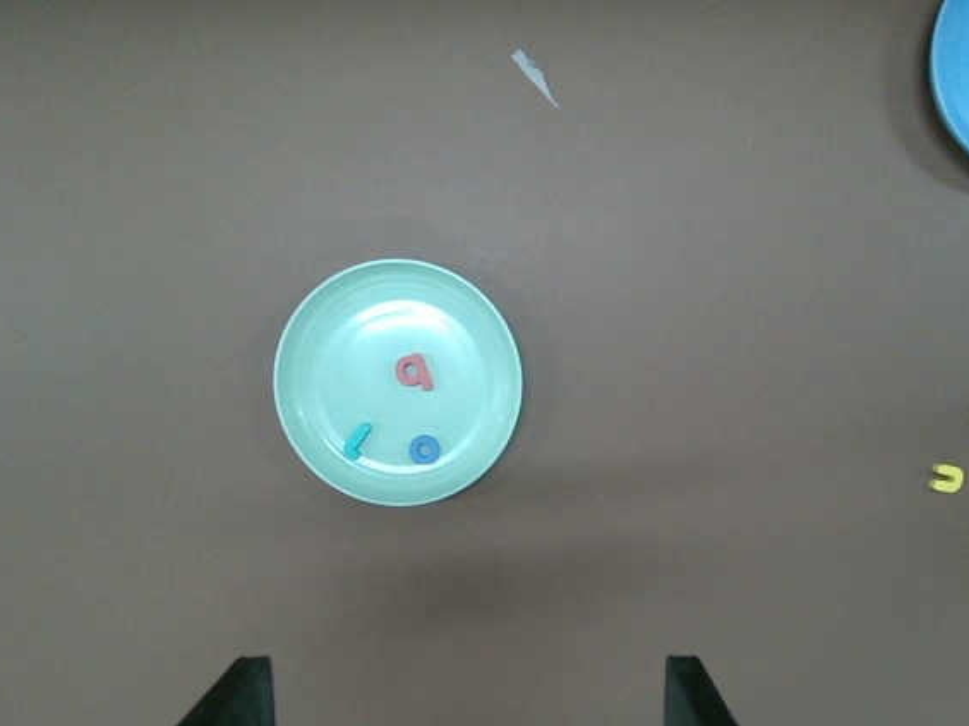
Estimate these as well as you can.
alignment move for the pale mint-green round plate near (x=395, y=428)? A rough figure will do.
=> 9 cm left and 2 cm up
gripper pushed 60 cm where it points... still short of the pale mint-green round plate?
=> no
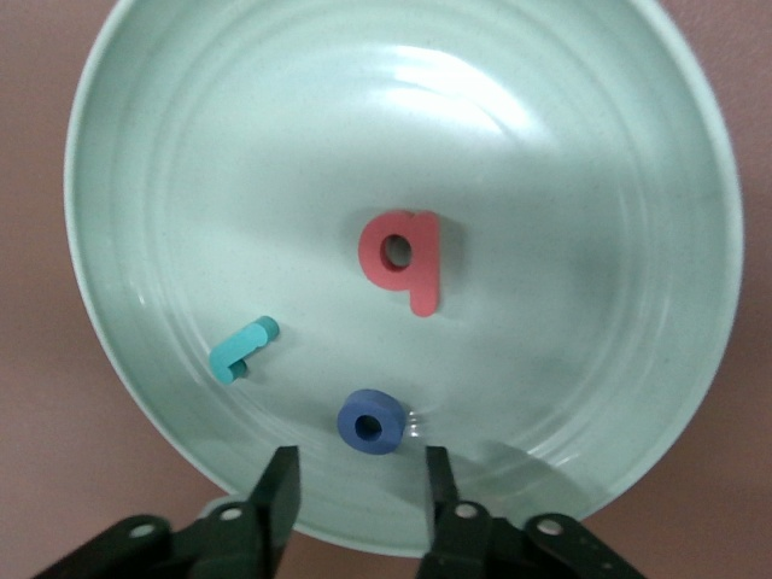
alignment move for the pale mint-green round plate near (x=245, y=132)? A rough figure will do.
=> 4 cm left and 12 cm up
